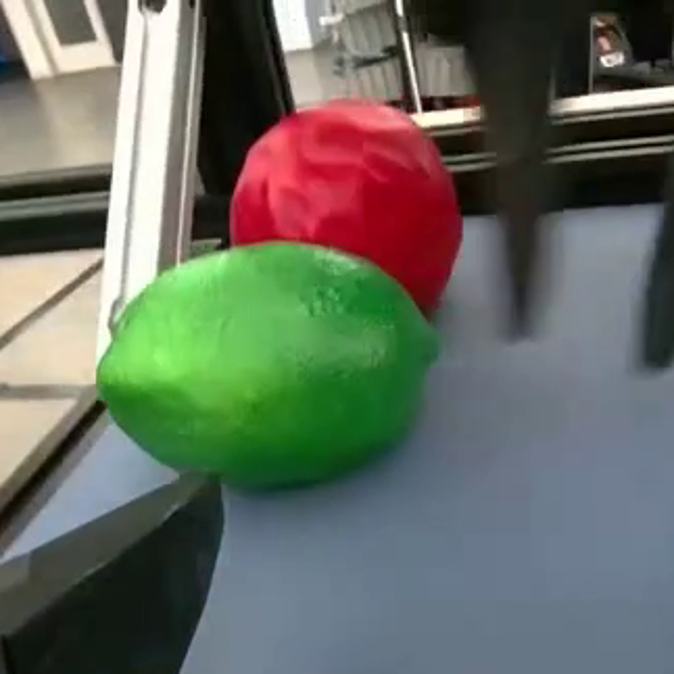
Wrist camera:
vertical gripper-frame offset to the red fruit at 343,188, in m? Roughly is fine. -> 0.04 metres up
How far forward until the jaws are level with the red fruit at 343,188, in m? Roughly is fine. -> 0.08 metres
